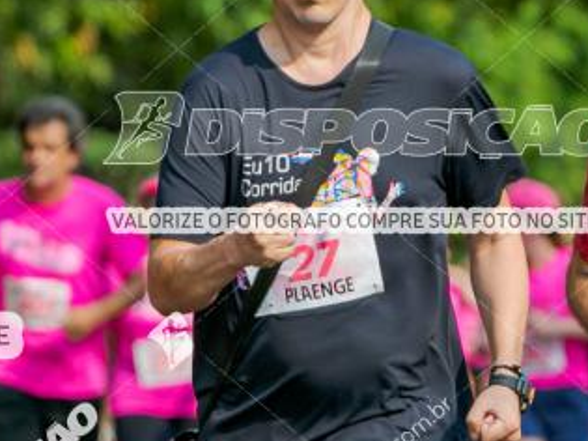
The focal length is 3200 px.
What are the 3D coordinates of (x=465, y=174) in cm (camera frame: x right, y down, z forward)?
(33, -9, 608)

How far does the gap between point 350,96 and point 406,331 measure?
0.45 m

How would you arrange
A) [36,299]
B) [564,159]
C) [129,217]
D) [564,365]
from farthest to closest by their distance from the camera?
[564,159] → [564,365] → [36,299] → [129,217]

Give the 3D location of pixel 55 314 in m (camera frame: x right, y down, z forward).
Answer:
(-0.86, 0.34, 11.54)

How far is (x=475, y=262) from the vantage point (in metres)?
6.21

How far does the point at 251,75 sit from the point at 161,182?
28 centimetres

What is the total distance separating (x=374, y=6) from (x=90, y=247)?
13.7 metres

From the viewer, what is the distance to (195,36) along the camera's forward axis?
2151cm

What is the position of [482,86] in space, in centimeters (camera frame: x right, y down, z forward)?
(36, -25, 610)

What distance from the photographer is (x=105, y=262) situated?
11524mm

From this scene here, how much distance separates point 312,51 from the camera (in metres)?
6.07

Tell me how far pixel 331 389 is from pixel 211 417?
244mm

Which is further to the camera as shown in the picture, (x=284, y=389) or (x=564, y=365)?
(x=564, y=365)

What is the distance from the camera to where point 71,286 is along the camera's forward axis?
1152 centimetres

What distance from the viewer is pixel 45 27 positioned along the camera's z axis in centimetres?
2609

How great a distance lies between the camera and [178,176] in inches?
234

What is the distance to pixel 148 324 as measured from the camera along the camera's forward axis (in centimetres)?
1259

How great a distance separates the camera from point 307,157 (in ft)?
19.6

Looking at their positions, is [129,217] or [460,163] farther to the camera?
[129,217]

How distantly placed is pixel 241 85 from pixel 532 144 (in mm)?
19351

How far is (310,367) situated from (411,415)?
21 centimetres

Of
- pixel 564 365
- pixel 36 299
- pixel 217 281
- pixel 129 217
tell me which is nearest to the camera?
pixel 217 281

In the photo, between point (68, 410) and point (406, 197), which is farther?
point (68, 410)
